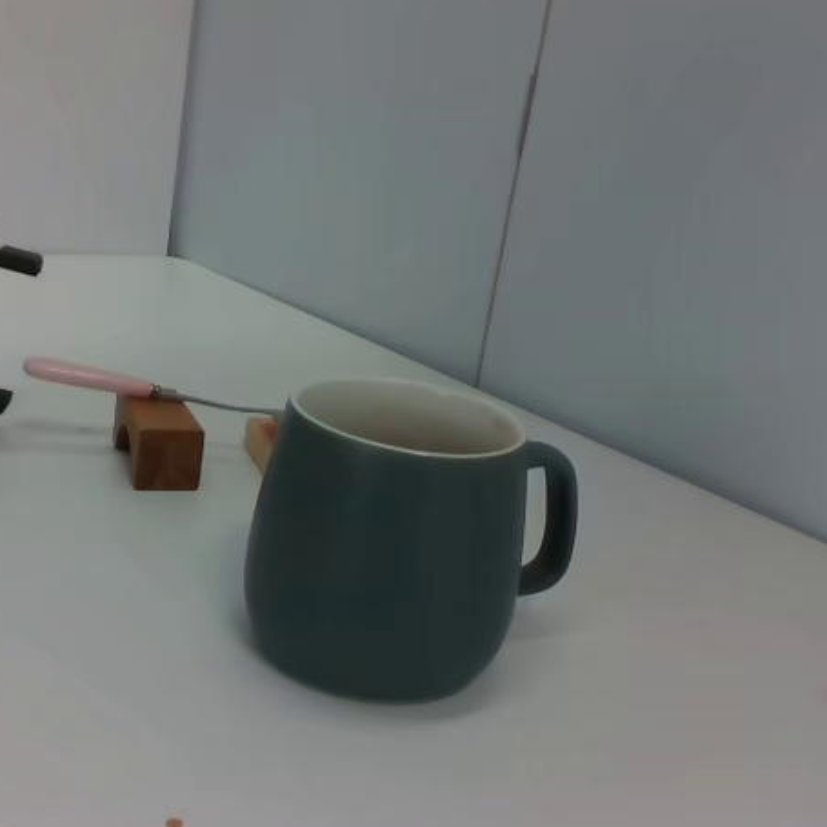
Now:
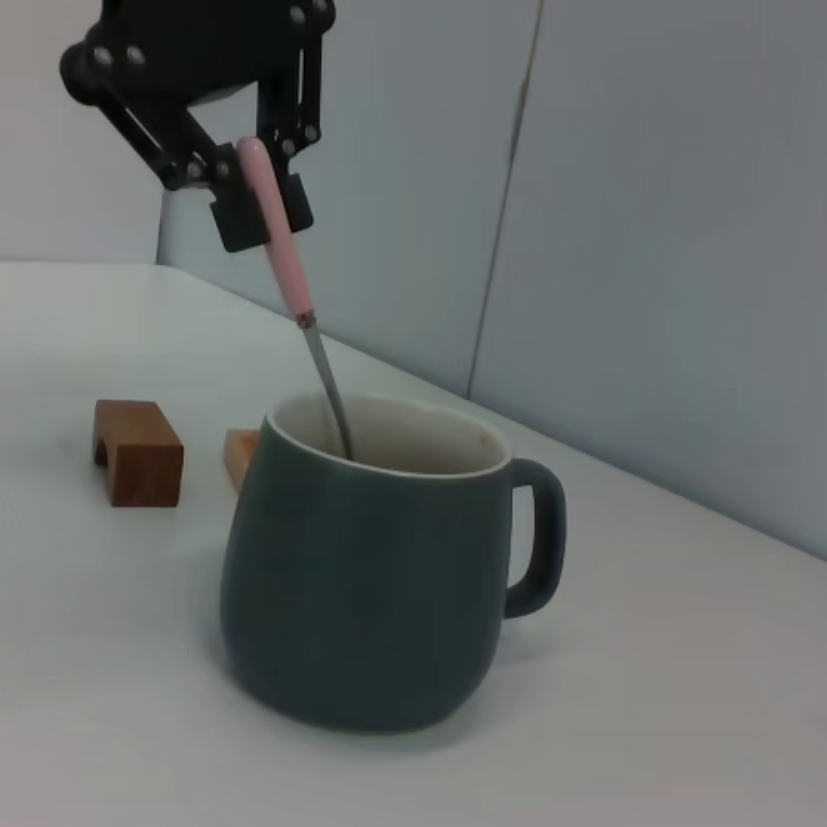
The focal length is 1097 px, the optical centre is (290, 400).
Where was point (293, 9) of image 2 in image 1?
moved
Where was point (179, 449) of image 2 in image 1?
[199, 434]
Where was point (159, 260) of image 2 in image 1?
[170, 251]
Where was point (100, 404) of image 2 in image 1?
[122, 391]
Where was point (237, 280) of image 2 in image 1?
[250, 273]
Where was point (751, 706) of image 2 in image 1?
[756, 681]
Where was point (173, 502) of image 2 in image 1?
[194, 485]
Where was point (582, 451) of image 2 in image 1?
[590, 439]
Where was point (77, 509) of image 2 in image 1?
[101, 492]
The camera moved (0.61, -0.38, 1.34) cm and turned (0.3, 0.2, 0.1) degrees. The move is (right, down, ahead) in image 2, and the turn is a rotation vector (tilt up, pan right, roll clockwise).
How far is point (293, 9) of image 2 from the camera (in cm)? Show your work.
Same point in image 1: it moved, so can't triangulate
Depth by eye ~ 37.4 cm
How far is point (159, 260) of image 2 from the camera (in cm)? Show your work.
Same point in image 1: (170, 251)
Lens distortion: small
With the camera's turn undone = (170, 251) rotated by (-0.3, -0.2, -0.1) degrees = (166, 257)
Shift in x = 166 - 159 = 7 px, too small to triangulate
Depth by eye ~ 102.3 cm
